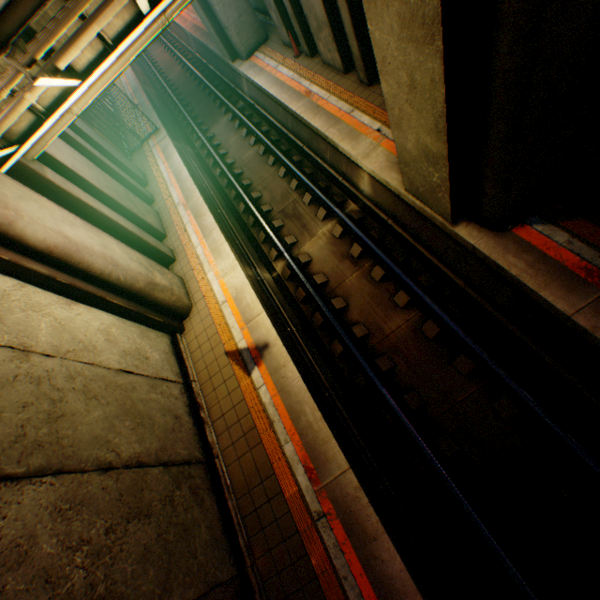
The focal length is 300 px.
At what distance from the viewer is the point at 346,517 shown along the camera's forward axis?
5191 mm

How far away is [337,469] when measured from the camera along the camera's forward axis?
18.2 feet

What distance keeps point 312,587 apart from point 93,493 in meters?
3.83

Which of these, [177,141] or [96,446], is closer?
[96,446]

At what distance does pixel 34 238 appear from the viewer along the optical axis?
564 centimetres

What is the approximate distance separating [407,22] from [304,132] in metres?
7.92

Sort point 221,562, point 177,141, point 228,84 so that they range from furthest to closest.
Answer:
point 228,84 → point 177,141 → point 221,562

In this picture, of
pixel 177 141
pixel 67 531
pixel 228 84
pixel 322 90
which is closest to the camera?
pixel 67 531

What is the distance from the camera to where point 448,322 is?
21.3 feet

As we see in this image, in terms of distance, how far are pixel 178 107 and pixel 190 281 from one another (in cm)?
1483

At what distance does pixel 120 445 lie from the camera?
16.7 ft

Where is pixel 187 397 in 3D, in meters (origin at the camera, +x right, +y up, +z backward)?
(-2.74, -2.40, -7.34)

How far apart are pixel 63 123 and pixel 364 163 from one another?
283 inches

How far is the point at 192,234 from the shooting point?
10.4m

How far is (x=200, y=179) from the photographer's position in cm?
1283

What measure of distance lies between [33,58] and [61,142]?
568 centimetres

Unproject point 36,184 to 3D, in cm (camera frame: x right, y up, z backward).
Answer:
(-617, 271, -701)

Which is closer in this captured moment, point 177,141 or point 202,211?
point 202,211

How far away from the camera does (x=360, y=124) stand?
8836 mm

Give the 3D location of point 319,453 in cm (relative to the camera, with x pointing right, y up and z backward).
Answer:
(37, -296, -580)

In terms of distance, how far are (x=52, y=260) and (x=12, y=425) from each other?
334 cm

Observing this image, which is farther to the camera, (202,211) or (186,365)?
(202,211)

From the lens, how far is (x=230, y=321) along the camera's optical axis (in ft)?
26.6
